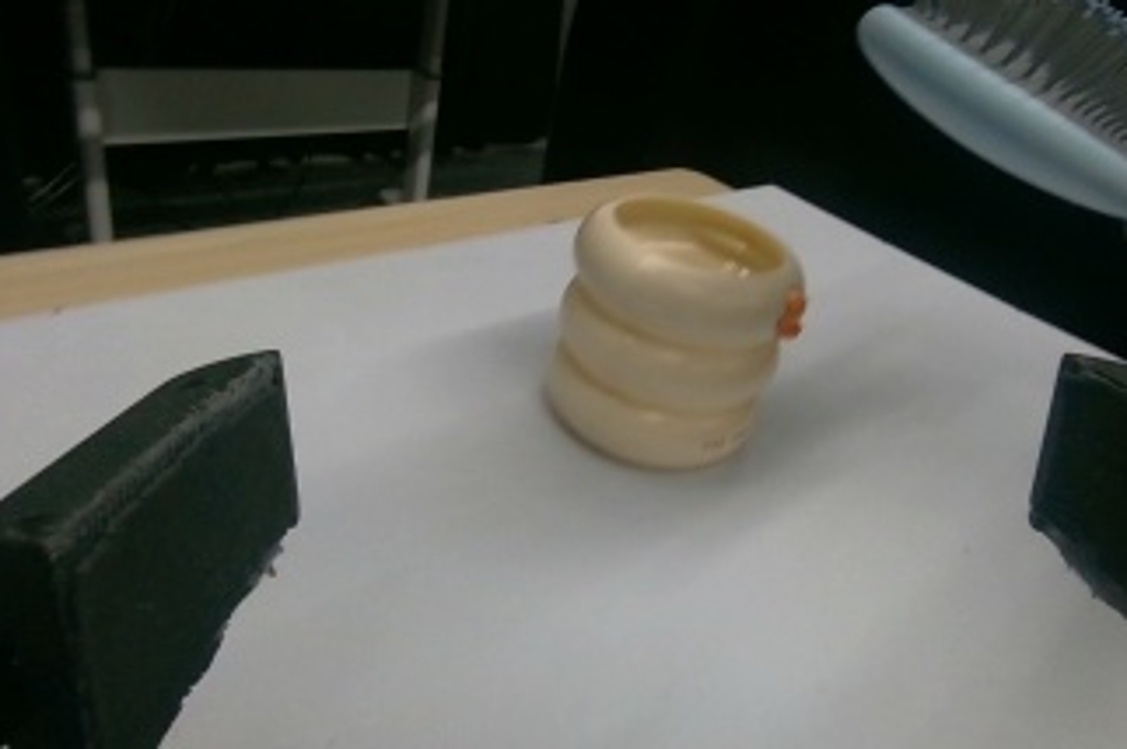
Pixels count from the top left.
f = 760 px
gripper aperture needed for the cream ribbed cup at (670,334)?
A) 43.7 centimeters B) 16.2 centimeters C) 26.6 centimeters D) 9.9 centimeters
D
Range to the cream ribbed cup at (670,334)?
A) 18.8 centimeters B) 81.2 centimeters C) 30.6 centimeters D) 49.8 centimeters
C
